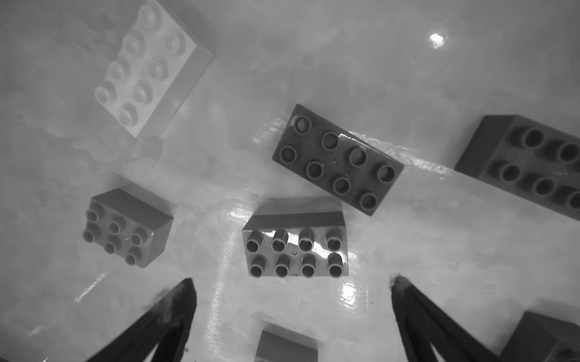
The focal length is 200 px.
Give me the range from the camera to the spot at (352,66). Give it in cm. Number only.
11.5
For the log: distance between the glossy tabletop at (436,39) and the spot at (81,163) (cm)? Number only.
24.5
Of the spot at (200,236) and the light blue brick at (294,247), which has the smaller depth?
light blue brick at (294,247)
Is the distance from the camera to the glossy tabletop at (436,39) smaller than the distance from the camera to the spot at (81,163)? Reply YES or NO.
YES
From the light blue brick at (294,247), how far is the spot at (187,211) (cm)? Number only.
8.4
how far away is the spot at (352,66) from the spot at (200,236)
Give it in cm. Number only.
14.9
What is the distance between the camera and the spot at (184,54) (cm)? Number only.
10.8
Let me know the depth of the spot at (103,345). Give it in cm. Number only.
19.4
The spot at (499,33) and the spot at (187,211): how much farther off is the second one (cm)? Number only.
4.5
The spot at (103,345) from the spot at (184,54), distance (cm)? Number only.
25.9
